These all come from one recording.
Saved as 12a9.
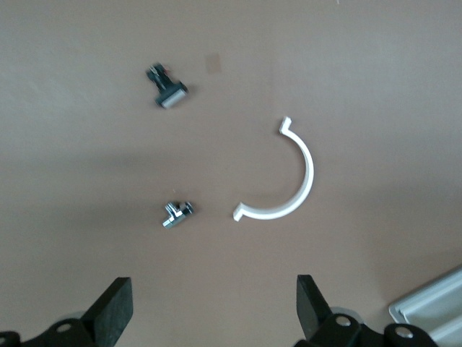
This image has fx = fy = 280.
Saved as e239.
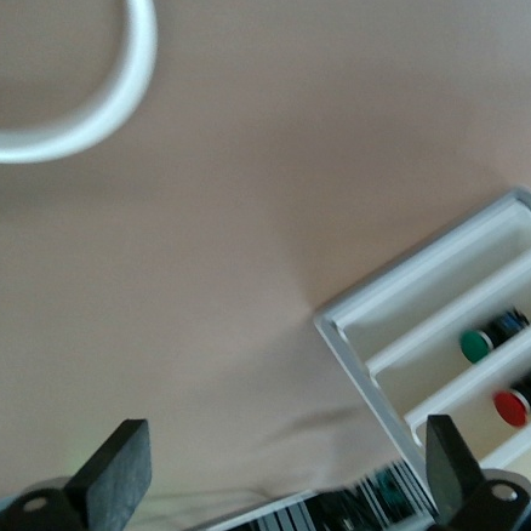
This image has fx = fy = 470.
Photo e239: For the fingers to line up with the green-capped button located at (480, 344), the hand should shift 175mm to the right.
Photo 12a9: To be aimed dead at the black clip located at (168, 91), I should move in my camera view up.
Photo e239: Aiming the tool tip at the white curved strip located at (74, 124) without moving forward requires 144mm to the left and 129mm up.
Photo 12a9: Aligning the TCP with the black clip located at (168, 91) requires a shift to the left.
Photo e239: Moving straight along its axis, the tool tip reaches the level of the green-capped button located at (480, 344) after 316mm.
